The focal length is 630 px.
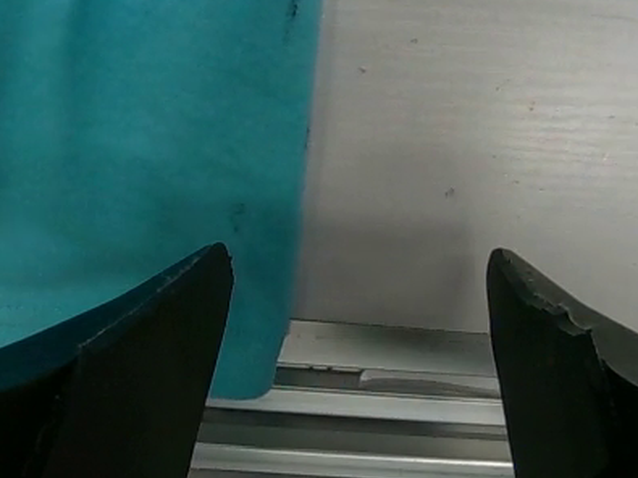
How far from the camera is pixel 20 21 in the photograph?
14.0 centimetres

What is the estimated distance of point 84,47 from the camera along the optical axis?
14.6cm

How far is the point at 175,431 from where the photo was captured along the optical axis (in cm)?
12.1

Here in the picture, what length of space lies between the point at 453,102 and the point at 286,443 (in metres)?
0.114

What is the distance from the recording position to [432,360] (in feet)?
0.588

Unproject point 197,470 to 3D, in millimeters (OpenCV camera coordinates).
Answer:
(-37, 71, 205)

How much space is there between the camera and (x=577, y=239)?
160 millimetres

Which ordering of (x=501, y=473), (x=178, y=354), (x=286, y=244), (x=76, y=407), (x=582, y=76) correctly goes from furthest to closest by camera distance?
(x=501, y=473)
(x=286, y=244)
(x=582, y=76)
(x=178, y=354)
(x=76, y=407)

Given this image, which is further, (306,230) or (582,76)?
(306,230)

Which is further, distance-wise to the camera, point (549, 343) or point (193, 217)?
point (193, 217)

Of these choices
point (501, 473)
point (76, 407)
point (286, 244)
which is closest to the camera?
point (76, 407)

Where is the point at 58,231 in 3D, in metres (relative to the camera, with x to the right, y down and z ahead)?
(-0.064, -0.002, 0.164)

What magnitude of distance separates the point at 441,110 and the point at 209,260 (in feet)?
0.213

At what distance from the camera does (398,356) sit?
0.180 meters

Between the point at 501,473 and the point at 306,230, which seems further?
the point at 501,473

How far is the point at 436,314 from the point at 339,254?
32mm

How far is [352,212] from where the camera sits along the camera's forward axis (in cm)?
16.3

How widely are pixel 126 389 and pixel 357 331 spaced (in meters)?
0.090

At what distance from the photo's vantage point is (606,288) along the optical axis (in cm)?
16.4

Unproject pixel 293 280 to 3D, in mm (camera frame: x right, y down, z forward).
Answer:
(-6, 11, 171)

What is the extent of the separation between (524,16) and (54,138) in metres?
0.113

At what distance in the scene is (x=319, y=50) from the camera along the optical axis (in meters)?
0.148

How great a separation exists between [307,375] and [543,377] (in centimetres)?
9.3
